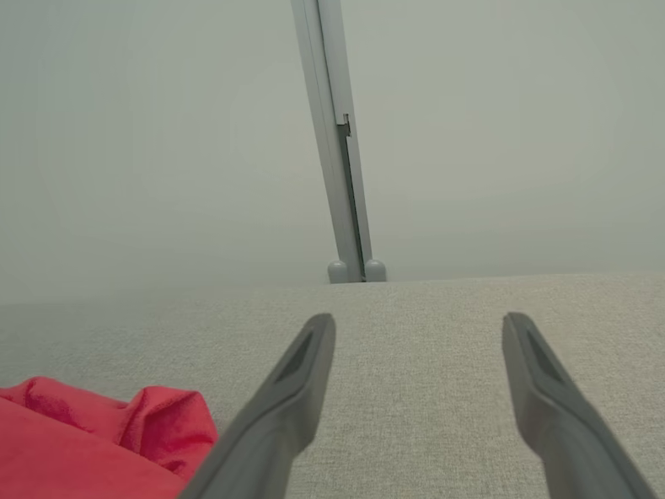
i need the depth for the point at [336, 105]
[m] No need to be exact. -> 0.70
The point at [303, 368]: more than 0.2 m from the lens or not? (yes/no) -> No.
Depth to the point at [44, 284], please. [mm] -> 992
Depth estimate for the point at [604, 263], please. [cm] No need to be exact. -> 70
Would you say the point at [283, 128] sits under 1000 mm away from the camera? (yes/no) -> Yes.
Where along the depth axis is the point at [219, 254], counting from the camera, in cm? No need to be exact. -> 87
